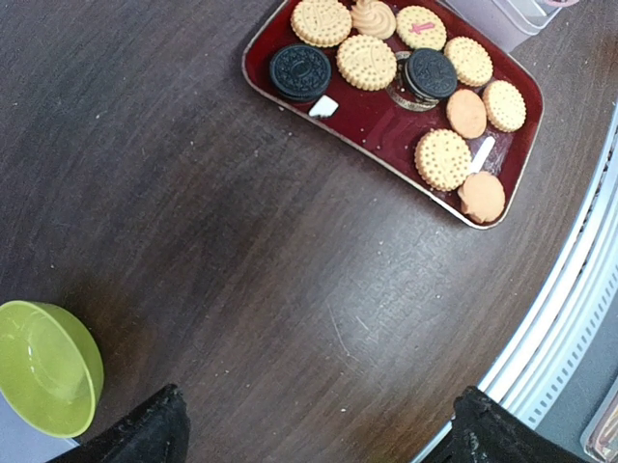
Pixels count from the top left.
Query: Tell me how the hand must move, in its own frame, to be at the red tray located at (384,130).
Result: 4.9 cm right, 6.7 cm up, 18.7 cm forward.
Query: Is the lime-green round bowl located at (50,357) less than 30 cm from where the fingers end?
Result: Yes.
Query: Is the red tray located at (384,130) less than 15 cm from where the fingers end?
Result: No.
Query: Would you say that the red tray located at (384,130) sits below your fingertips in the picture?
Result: No.
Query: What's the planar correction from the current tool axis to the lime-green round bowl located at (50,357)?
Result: 23.1 cm left, 8.8 cm down.
